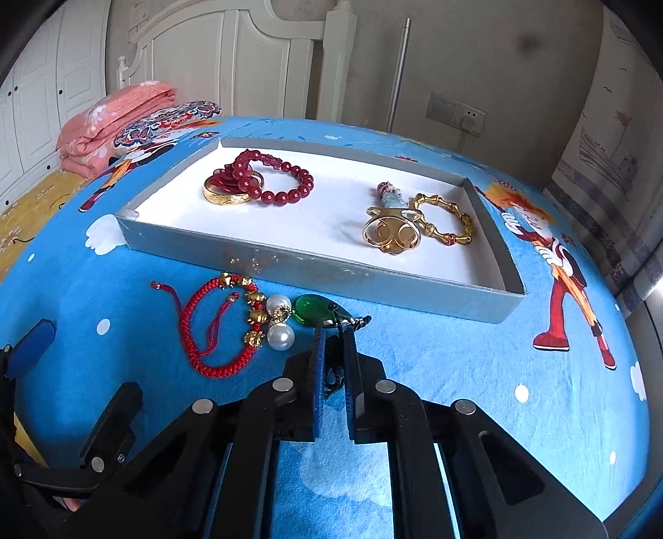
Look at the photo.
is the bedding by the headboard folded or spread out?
folded
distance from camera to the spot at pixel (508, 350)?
Around 13.6 cm
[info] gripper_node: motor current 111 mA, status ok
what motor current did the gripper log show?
111 mA
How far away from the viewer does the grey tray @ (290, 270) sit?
Around 14.1 cm
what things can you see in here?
a shallow box with beaded and gold jewellery, a red braided bracelet, a green pendant with pearls, a blue cartoon-print cloth, pink bedding, a white headboard, a curtain and a black gripper.
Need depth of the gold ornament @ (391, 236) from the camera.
Around 18.0 cm
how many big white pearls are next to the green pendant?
two
